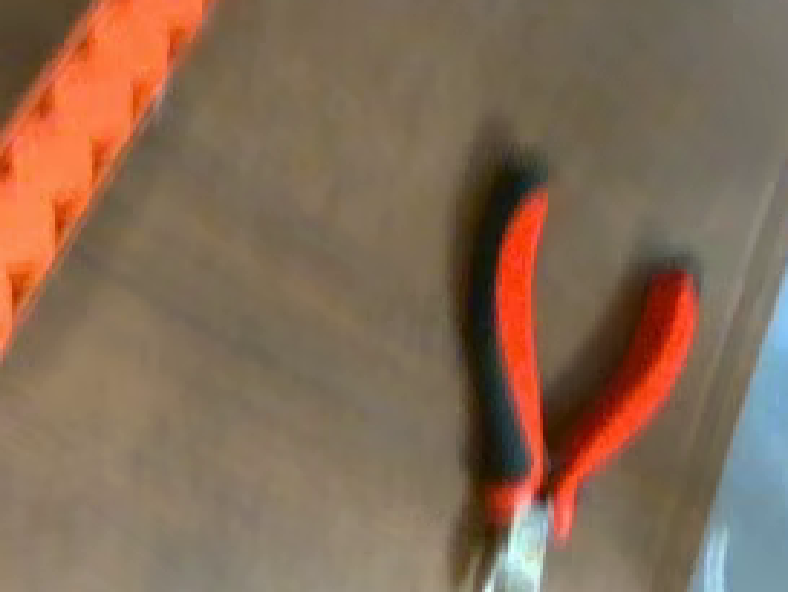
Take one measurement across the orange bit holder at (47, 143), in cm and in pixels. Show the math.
Physical size ≈ 1.8 cm
Opposite edges: (10, 119), (106, 183)
Apparent size = √((106 − 10)² + (183 − 119)²) = 115 px
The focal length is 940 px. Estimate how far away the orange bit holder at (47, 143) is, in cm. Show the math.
Distance = focal length × physical size ÷ apparent size = 940 × 1.8 ÷ 115 = 14.7 cm
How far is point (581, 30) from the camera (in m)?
0.241
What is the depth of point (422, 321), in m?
0.217
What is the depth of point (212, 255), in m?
0.191
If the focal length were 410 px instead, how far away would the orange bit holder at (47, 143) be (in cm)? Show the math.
Distance = focal length × physical size ÷ apparent size = 410 × 1.8 ÷ 115 = 6.4 cm
